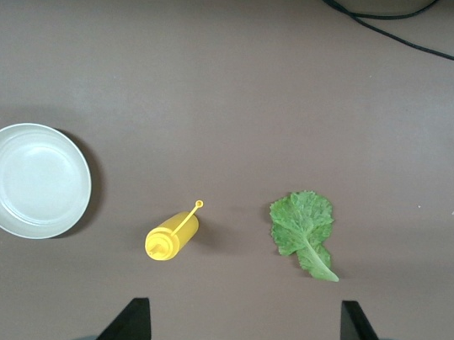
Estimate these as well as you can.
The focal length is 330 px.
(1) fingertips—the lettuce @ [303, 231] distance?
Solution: 411 mm
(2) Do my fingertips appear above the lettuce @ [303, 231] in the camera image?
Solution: no
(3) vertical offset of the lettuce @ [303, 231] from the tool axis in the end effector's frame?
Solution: 61 mm down
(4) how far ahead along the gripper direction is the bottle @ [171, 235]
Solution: 279 mm
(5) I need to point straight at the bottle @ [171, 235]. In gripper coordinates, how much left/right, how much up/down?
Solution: 121 mm to the left; 35 mm down
